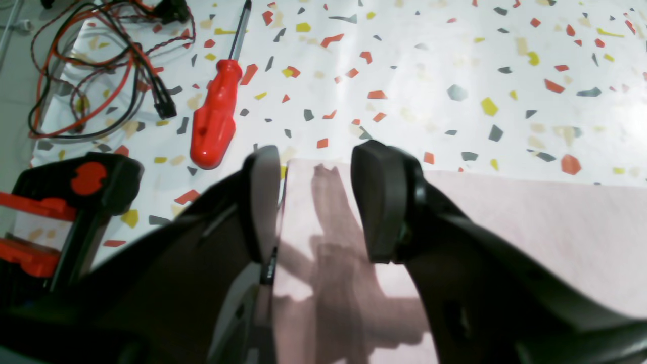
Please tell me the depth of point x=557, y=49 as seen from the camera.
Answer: 20.3 cm
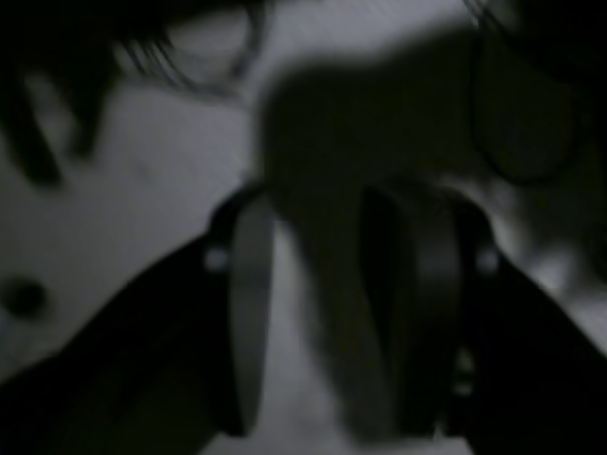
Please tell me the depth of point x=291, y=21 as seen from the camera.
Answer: 29.2 cm
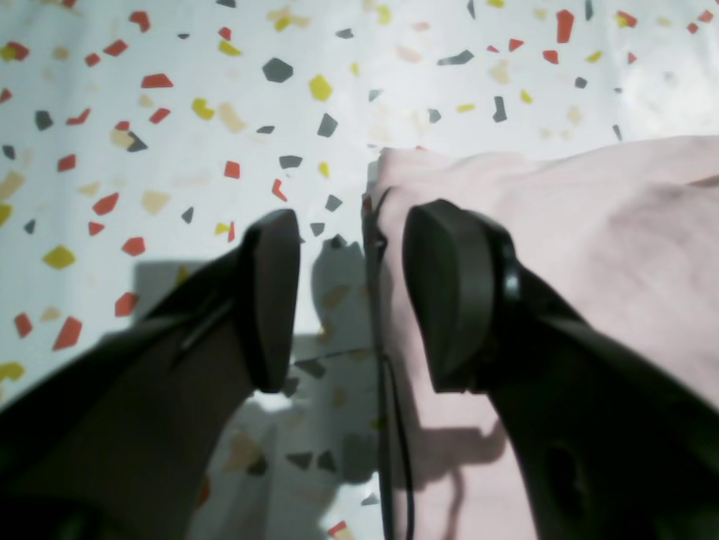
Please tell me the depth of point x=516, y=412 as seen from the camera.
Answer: 8.2 cm
